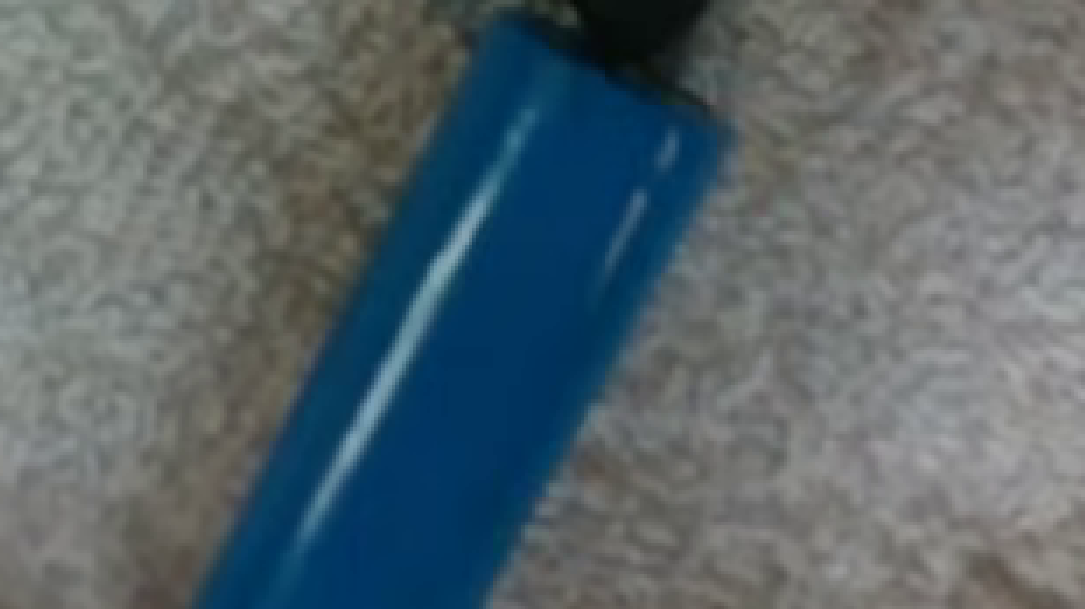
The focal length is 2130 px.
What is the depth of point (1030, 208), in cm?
14.8
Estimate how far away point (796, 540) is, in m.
0.153
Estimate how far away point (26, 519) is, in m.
0.156
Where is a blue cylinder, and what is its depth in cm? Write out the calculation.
Position in the image: (565, 176)
Edges: (282, 434), (508, 554)
Span in the image = √((508 − 282)² + (554 − 434)²) = 256 px
Real span ≈ 1.7 cm
Distance from the camera = focal length × real span ÷ span in the image = 2130 × 1.7 ÷ 256 = 14.1 cm
